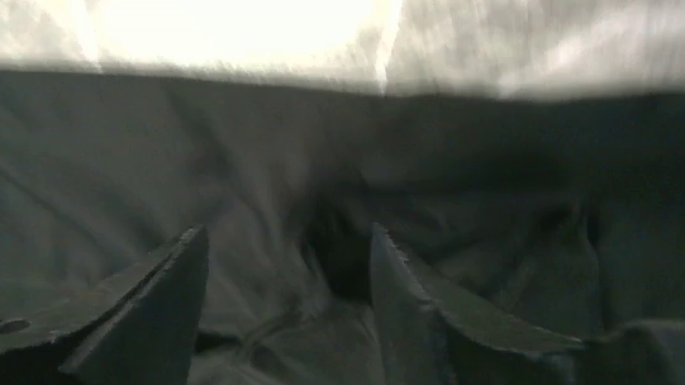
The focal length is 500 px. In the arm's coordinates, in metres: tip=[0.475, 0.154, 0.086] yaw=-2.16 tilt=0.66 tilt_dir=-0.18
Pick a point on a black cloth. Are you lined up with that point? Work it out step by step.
Black cloth: at (37, 181)
Going straight down, the gripper lands at: (336, 183)
Gap right in the image ≈ -0.159 m
Gap up in the image ≈ -0.014 m
Image right, in the arm's axes = (cos(yaw), sin(yaw)) = (cos(-2.16), sin(-2.16)) = (-0.556, -0.831)
Image up, in the arm's axes = (-sin(yaw), cos(yaw)) = (0.831, -0.556)
Move = gap right × image right + gap up × image up = -0.159 × (-0.556, -0.831) + (-0.014) × (0.831, -0.556) = (0.077, 0.140) m
Goal = tip + move = (0.475, 0.154) + (0.077, 0.140) = (0.552, 0.294) m
Distance to move = √(0.077² + 0.140²) = 0.160 m
Lined up (within 0.02 m)? 0.160 ≥ 0.02, so no
